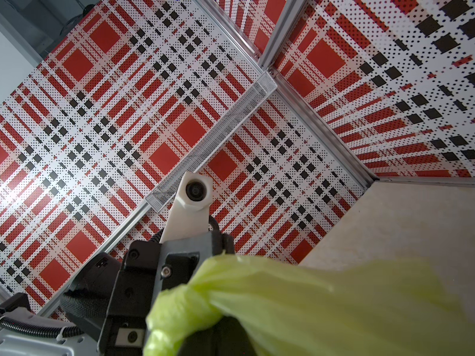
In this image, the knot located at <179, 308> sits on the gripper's left.
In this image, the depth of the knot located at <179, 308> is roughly 7 cm.
